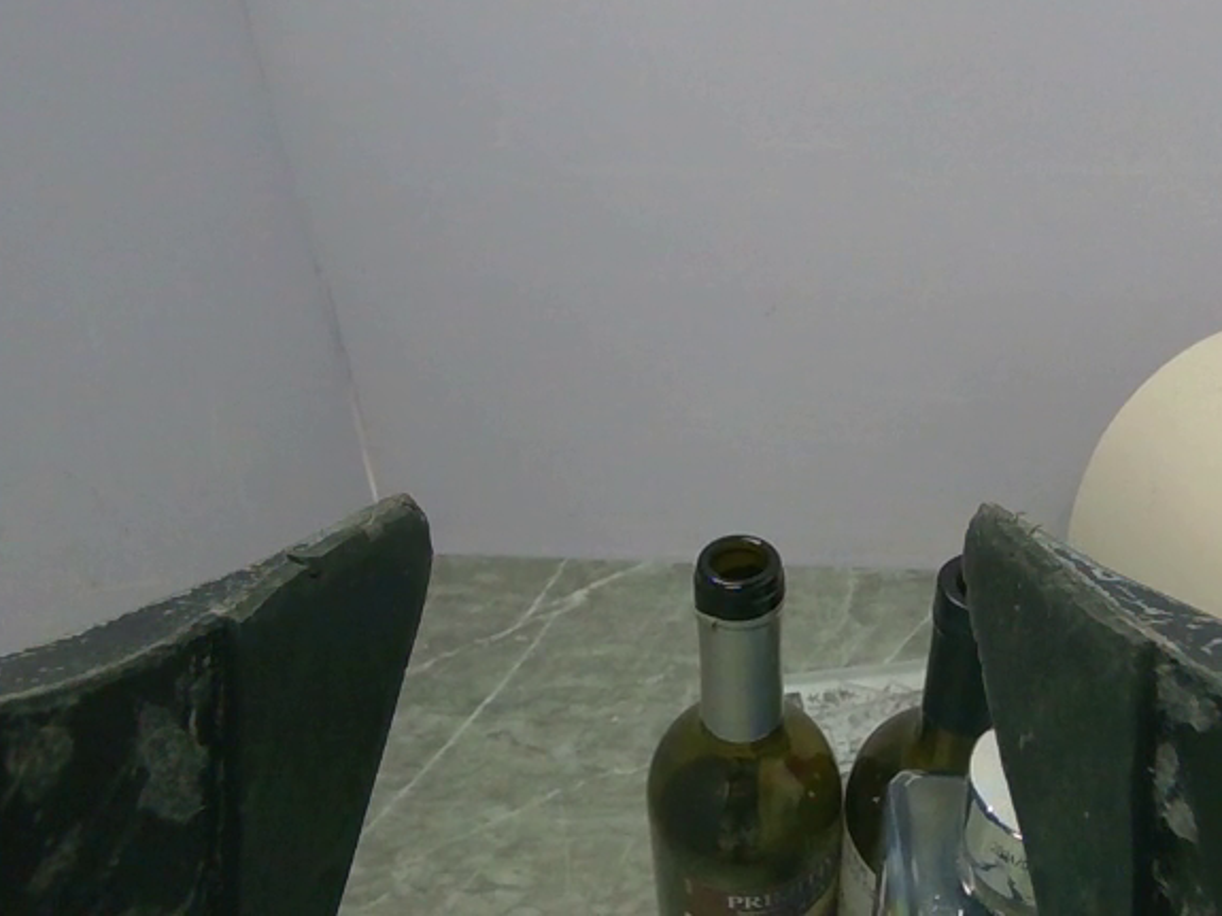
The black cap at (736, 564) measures 3 centimeters across.
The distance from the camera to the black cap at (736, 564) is 30 centimeters.
